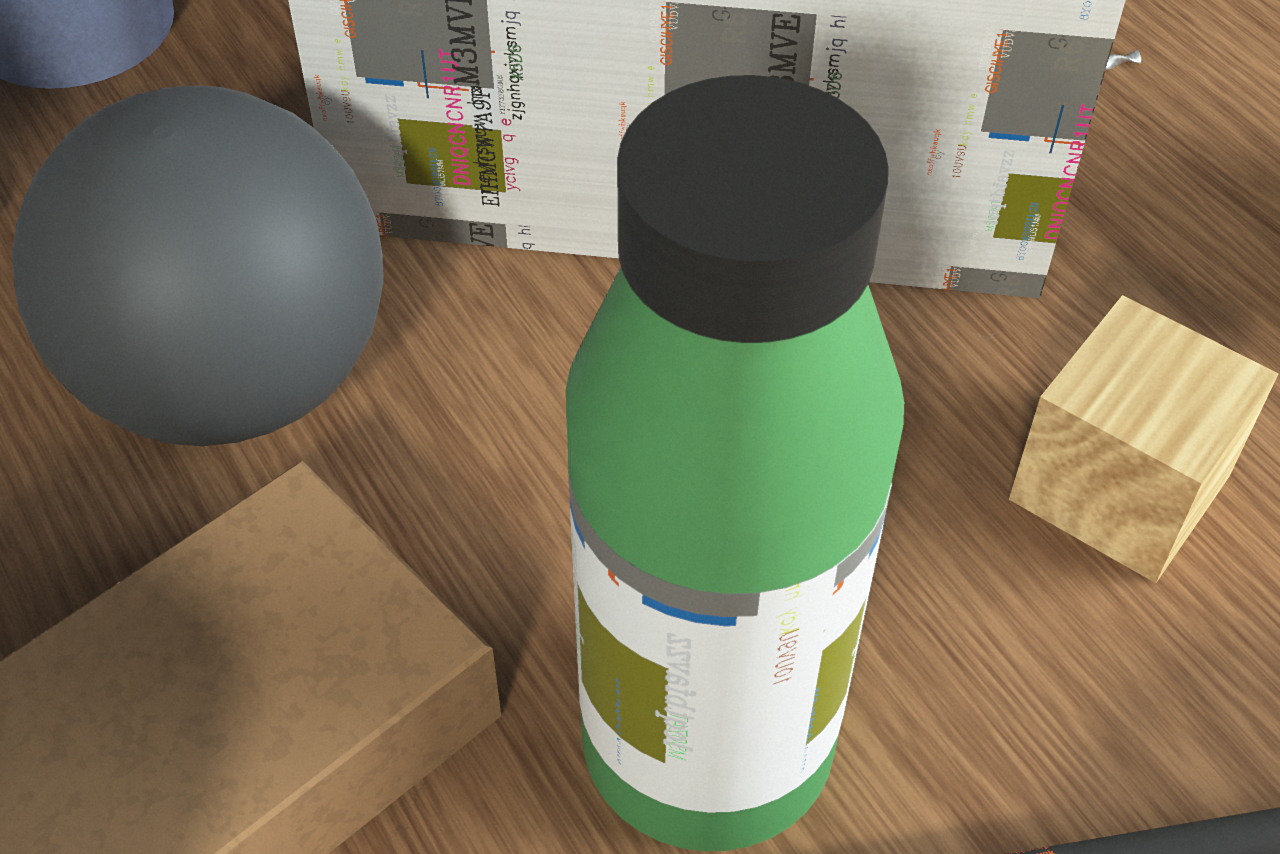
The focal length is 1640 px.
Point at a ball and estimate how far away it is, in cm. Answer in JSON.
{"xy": [197, 265], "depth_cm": 27.5}
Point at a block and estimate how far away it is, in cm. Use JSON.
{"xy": [1139, 436], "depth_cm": 28.7}
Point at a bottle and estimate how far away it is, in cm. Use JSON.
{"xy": [730, 459], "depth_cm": 19.4}
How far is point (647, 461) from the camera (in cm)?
19.8
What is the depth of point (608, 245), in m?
0.35
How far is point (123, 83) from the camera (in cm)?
39.1
